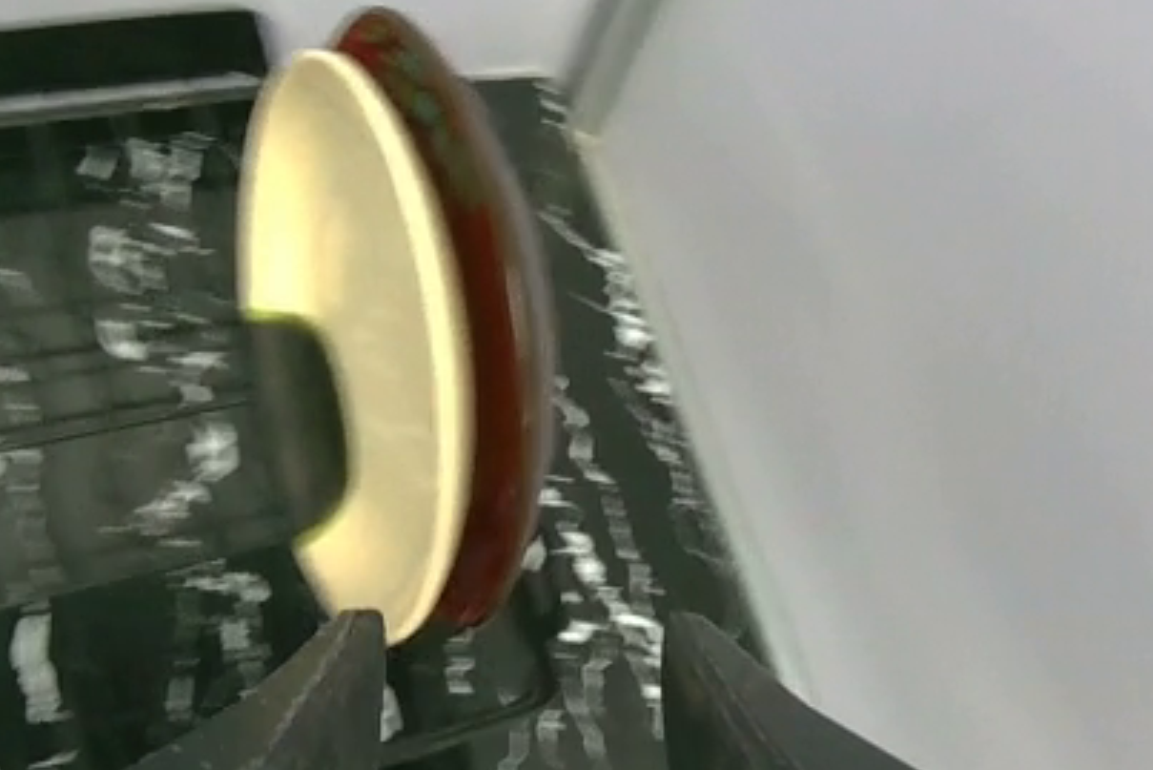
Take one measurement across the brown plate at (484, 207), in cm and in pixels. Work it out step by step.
Physical span ≈ 12.3 cm
Edge pixels: (416, 27), (513, 582)
Apparent span = √((513 - 416)² + (582 - 27)²) = 563 px
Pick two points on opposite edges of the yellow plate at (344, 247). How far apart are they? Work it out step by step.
Physical span ≈ 14.5 cm
Edge pixels: (295, 55), (425, 621)
Apparent span = √((425 - 295)² + (621 - 55)²) = 581 px
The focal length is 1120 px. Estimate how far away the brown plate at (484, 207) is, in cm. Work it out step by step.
Depth = focal length × physical span / apparent span = 1120 × 12.3 / 563 = 24.5 cm
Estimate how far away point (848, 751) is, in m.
0.094
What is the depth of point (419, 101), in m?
0.235
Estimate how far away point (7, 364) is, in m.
0.547
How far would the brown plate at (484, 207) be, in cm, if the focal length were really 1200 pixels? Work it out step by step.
Depth = focal length × physical span / apparent span = 1200 × 12.3 / 563 = 26.2 cm
